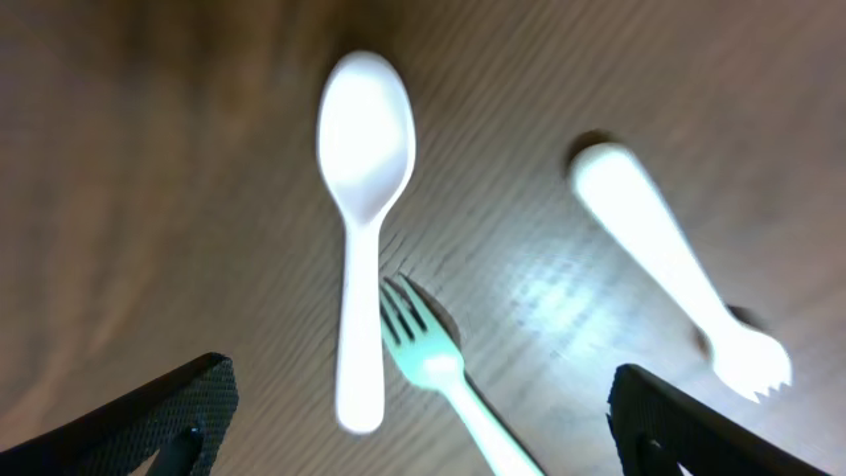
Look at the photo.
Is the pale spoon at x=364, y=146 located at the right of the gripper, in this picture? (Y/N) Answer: N
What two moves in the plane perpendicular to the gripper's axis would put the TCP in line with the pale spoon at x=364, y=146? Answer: The sideways and vertical offset from the gripper's axis to the pale spoon at x=364, y=146 is 1.8 cm left and 4.0 cm up.
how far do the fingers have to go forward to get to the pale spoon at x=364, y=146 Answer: To be level with the pale spoon at x=364, y=146, the gripper must still advance 6.7 cm.
